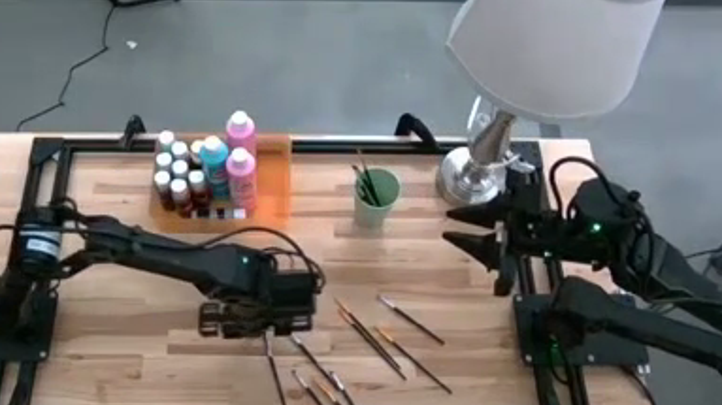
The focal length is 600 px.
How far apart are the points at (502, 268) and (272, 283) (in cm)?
30.4
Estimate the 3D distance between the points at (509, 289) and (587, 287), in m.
0.23
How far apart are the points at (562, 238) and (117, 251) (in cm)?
56.5
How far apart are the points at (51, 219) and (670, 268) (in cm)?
76.5
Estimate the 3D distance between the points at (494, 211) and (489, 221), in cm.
2.1
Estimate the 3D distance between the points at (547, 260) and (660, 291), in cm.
13.5
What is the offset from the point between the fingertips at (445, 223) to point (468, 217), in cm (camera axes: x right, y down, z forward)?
3.4, -0.8, 0.6
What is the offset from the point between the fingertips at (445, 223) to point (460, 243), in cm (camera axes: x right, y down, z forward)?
1.5, 2.9, -2.0
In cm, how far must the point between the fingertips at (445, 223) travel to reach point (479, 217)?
5.0
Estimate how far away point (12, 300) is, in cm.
85.7
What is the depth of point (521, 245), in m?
0.80
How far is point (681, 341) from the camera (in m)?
0.85
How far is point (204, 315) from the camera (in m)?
0.97
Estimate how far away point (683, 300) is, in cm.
76.0
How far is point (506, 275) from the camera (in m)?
0.76
